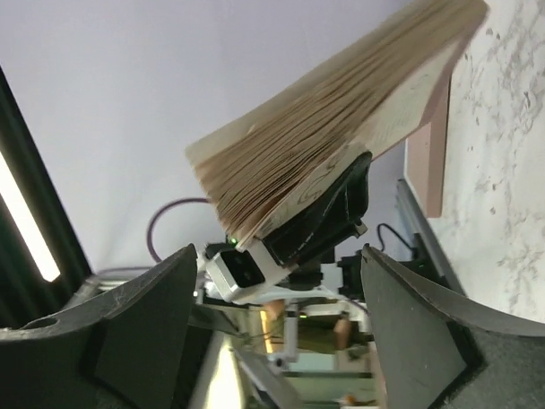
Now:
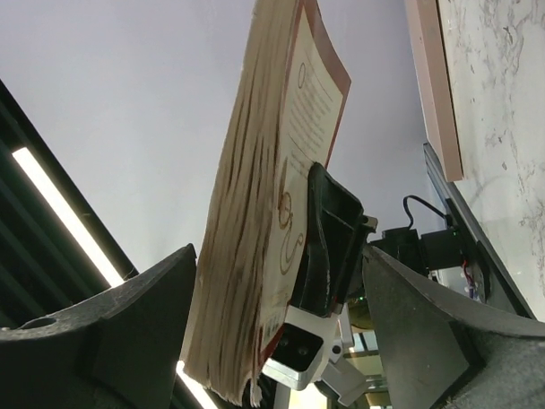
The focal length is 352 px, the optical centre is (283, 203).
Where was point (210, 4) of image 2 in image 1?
[228, 2]
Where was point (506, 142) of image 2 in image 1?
[501, 190]
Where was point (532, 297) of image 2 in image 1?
hidden
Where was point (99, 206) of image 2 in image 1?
[58, 176]
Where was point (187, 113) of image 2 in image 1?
[179, 101]
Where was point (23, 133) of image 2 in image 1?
out of view
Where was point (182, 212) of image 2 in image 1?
[149, 199]
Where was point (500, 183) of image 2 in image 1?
[484, 225]
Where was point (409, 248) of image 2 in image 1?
hidden
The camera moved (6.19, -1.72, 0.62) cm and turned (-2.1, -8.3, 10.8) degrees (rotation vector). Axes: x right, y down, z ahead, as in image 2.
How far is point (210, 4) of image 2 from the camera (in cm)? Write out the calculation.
In image 1: (228, 2)
Lens distortion: small
Without the rotation = (228, 2) rotated by (2.1, 8.3, -10.8) degrees = (241, -2)
Shift in x = 241 − 210 = 31 px
Pixels from centre = 241 − 283 = -42 px
Depth = (focal length × move right − pixels from centre × move ahead) / shift = (352 × 6.19 − (-42) × 0.62) / 31 = (2178.88 − (-26.04)) / 31 = 2204.92 / 31 = 71.1 cm
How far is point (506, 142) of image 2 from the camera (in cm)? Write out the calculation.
In image 1: (501, 190)
Lens distortion: small
Without the rotation = (501, 190) rotated by (2.1, 8.3, -10.8) degrees = (571, 124)
Shift in x = 571 − 506 = 65 px
Pixels from centre = 571 − 283 = 288 px
Depth = (focal length × move right − pixels from centre × move ahead) / shift = (352 × 6.19 − 288 × 0.62) / 65 = (2178.88 − 178.56) / 65 = 2000.32 / 65 = 30.8 cm
